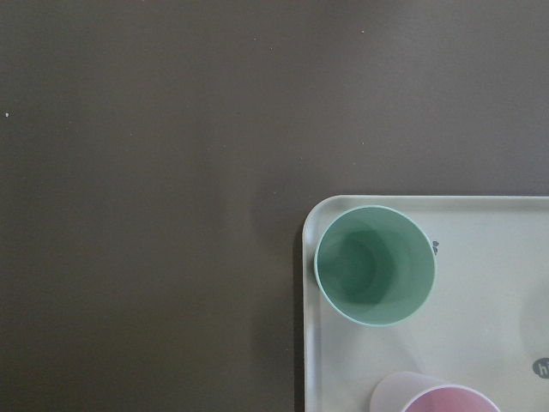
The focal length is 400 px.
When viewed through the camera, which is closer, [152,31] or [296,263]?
[296,263]

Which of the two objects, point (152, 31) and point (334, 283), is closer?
point (334, 283)

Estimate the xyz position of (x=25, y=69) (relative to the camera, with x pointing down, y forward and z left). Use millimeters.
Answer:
(-124, 353, 222)

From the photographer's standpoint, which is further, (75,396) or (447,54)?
(447,54)

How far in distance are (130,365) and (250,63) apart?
276 mm

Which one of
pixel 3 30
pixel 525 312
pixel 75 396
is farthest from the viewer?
pixel 3 30

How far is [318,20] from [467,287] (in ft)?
0.90

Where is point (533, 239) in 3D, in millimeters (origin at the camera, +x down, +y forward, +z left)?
(27, 344, -224)

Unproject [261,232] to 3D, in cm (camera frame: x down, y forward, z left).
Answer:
(2.0, 33.7, 1.2)

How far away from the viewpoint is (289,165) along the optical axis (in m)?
0.35

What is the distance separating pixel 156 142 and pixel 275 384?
22.4 cm

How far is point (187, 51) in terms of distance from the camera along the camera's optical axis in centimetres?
36.1

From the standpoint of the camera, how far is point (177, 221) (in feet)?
1.10

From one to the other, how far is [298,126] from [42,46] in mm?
241

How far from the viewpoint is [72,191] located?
0.34 meters

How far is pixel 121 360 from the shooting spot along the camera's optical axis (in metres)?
0.32

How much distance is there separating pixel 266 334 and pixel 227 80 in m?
0.22

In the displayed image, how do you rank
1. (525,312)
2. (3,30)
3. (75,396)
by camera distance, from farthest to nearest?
(3,30) → (525,312) → (75,396)

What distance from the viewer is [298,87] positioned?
0.36 metres

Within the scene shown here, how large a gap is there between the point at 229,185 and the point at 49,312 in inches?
6.96

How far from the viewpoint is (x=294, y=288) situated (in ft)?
1.08

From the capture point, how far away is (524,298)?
0.34m

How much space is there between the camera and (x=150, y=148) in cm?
34.5
